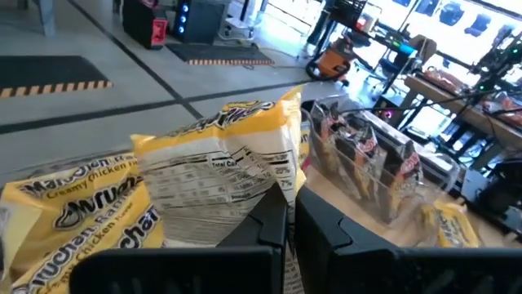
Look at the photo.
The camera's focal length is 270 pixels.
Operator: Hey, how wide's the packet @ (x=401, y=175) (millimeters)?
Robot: About 64 mm.
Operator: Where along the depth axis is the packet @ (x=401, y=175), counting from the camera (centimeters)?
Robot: About 43.4 cm.
